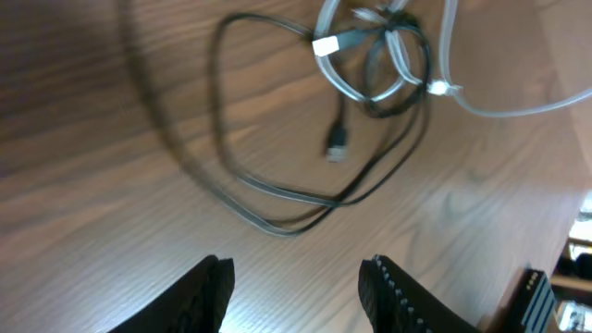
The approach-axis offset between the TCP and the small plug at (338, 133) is 19 centimeters.
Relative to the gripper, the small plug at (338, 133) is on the right.
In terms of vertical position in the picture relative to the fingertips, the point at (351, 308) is further down.
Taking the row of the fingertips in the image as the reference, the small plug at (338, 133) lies above it.
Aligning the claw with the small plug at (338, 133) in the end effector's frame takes 4 centimeters right and 2 centimeters down.
